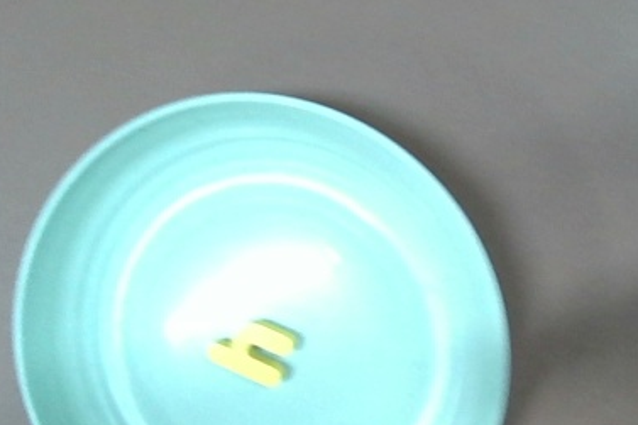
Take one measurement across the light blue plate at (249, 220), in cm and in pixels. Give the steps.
True size ≈ 19.5 cm
Edges: (18, 368), (485, 253)
Size in the image = √((485 - 18)² + (368 - 253)²) = 481 px
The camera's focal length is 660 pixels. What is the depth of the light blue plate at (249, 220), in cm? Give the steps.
Depth = focal length · true size / size in the image = 660 · 19.5 / 481 = 26.8 cm
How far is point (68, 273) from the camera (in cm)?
27.0
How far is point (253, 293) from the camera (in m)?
0.27
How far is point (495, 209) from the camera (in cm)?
26.0
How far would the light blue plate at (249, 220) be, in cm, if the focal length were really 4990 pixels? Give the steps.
Depth = focal length · true size / size in the image = 4990 · 19.5 / 481 = 202.3 cm
